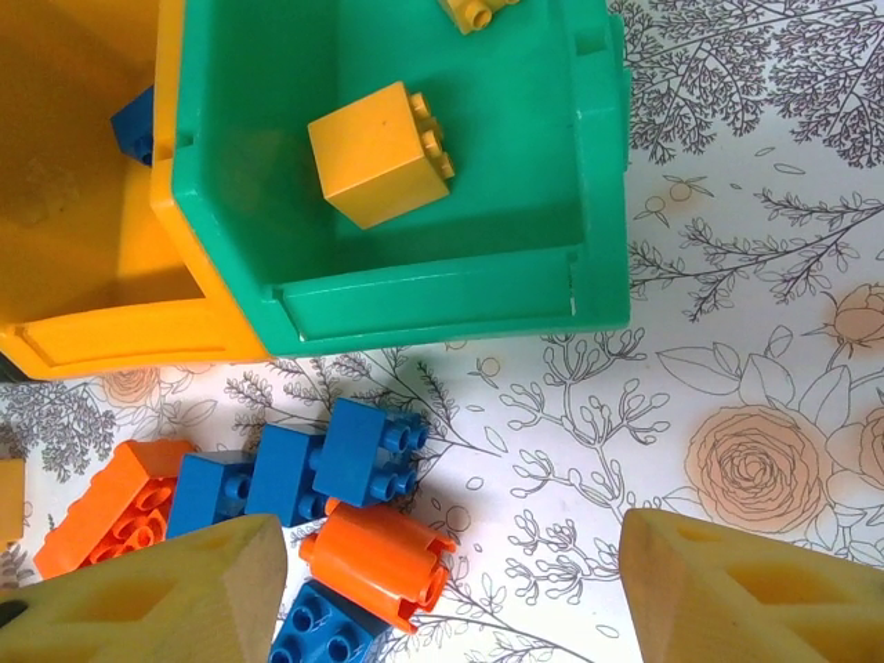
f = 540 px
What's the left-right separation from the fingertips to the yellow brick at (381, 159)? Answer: Looks like 2 cm left.
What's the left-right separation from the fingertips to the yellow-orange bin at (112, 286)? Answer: Looks like 16 cm left.
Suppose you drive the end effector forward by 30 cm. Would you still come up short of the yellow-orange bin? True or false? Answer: False
